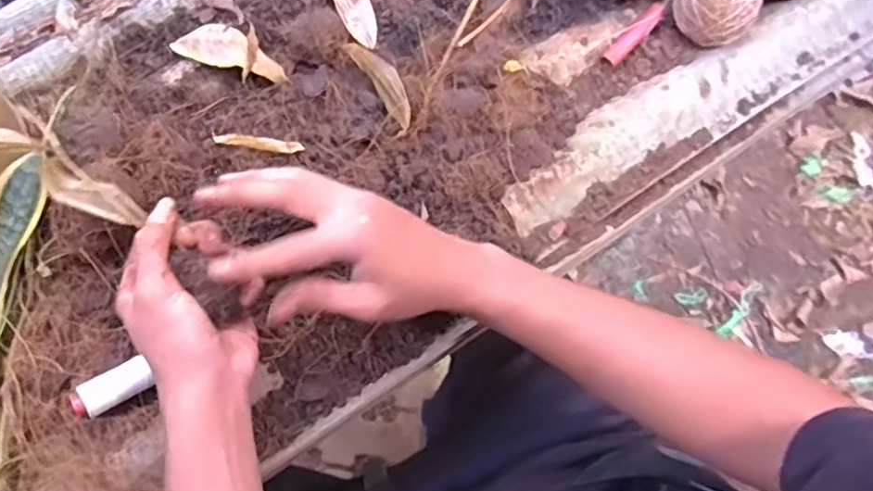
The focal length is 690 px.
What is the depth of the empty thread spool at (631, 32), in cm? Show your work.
Opposite edges: (606, 63), (665, 4)
True span ≈ 6.2 cm
Apparent span = √((665 − 606)² + (63 − 4)²) = 83 px
Distance from the camera = focal length × true span / apparent span = 690 × 6.2 / 83 = 51.5 cm
